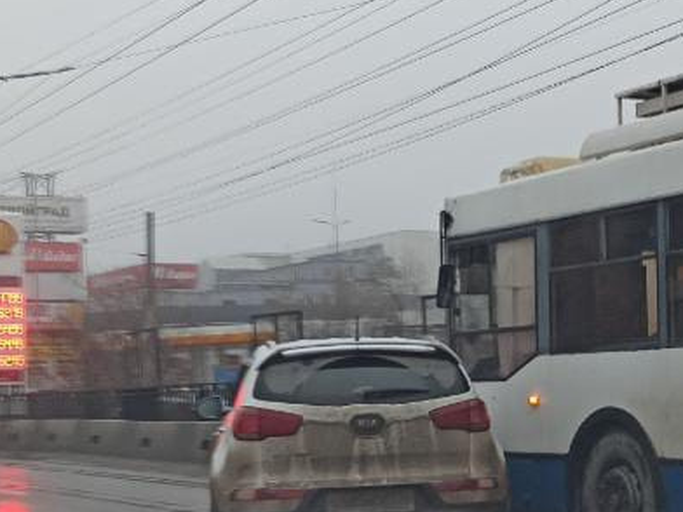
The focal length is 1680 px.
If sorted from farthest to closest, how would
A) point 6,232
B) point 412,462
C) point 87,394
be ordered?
point 6,232 → point 87,394 → point 412,462

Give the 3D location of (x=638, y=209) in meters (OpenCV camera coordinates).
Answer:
(2.03, -0.31, 11.42)

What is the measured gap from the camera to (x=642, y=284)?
11.4 metres

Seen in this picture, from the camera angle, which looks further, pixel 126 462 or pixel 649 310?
pixel 126 462

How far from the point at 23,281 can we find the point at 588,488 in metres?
66.5

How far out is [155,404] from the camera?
3335 centimetres

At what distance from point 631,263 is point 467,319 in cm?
243

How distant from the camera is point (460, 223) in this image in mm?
13836

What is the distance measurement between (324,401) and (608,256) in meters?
2.56

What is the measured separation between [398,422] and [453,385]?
0.53 m

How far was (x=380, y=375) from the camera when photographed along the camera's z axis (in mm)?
10538

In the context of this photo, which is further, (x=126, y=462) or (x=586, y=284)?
(x=126, y=462)

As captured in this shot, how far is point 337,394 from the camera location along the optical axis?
10.4 m

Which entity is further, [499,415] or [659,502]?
[499,415]

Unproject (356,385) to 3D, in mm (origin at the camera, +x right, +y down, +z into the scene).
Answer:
(99, 798, 10476)

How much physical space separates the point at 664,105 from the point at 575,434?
286cm

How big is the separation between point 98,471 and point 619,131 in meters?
17.9

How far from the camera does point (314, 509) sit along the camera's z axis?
10131 millimetres

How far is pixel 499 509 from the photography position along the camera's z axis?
1032 cm

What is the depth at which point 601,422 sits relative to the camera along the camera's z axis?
462 inches

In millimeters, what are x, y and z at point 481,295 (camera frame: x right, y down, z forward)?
(1120, 316, 13453)

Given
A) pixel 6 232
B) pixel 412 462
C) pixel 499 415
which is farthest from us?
pixel 6 232

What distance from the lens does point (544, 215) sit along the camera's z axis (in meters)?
12.6
